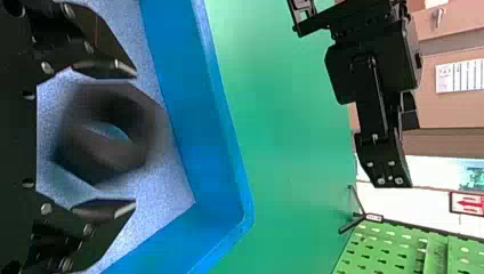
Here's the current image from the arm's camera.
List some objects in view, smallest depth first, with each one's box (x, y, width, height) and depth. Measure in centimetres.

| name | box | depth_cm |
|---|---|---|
| blue plastic bin | [105, 0, 148, 274] | 28.8 |
| green perforated board | [333, 221, 151, 53] | 85.6 |
| white paper notice | [468, 61, 8, 29] | 175.0 |
| white paper notice | [460, 62, 8, 29] | 179.0 |
| white paper notice | [453, 63, 8, 28] | 180.2 |
| white paper notice | [436, 64, 17, 30] | 184.4 |

